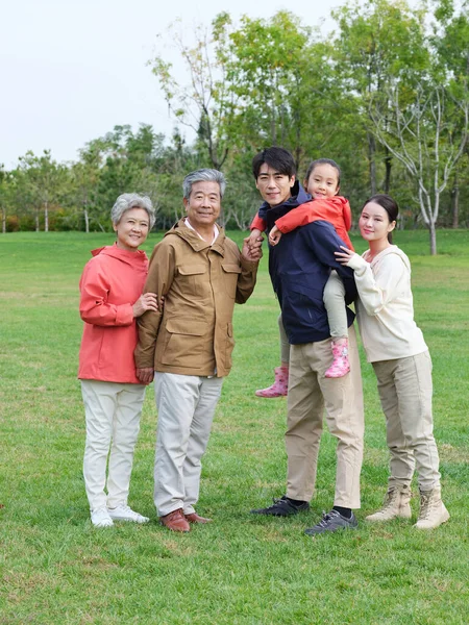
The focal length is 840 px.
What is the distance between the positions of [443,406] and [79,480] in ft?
13.1

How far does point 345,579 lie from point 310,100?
127 feet

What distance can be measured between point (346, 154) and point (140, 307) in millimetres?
47105

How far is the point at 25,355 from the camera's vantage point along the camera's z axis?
11.2 meters

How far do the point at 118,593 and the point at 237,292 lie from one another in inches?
76.4

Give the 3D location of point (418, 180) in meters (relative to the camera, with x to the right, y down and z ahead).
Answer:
(7.20, -5.16, 32.72)

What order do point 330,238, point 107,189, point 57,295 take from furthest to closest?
1. point 107,189
2. point 57,295
3. point 330,238

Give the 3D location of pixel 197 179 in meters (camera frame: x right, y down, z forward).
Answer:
(-0.20, -0.73, 4.58)

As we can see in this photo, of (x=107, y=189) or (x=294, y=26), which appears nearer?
(x=294, y=26)

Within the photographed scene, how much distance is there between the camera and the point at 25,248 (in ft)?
120

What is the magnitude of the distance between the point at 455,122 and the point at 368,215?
110 ft

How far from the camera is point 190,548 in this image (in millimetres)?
4188

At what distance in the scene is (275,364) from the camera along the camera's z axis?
10.8 metres

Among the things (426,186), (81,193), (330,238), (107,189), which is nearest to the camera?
(330,238)

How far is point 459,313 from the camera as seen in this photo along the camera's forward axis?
1589 cm

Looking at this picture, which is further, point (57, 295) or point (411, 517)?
point (57, 295)

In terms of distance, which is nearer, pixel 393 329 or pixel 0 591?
pixel 0 591

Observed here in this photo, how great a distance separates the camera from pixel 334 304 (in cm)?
443

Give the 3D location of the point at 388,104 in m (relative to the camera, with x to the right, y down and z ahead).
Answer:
(6.44, -8.72, 35.03)

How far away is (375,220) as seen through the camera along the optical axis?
4.67 metres

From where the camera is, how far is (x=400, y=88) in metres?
36.7

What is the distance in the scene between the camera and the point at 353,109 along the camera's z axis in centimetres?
3603

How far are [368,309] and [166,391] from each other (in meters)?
1.18
